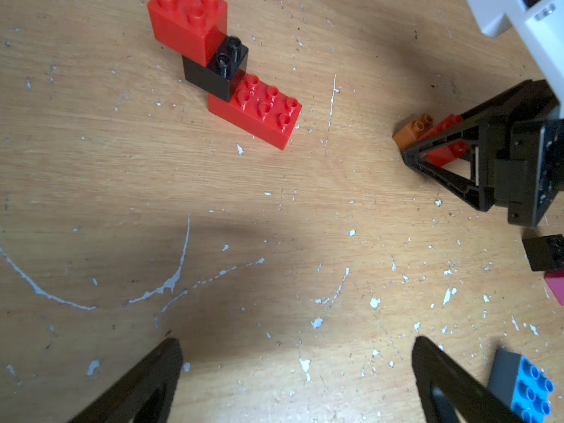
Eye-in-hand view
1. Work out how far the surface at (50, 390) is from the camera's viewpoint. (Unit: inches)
4.8 in from the camera.
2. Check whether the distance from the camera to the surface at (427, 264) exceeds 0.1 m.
yes
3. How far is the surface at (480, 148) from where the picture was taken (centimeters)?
The surface at (480, 148) sits about 15.6 cm away.
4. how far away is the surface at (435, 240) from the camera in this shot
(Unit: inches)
8.2 in.
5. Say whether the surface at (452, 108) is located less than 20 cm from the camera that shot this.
no
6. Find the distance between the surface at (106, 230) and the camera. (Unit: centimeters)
It's about 14.6 cm away.
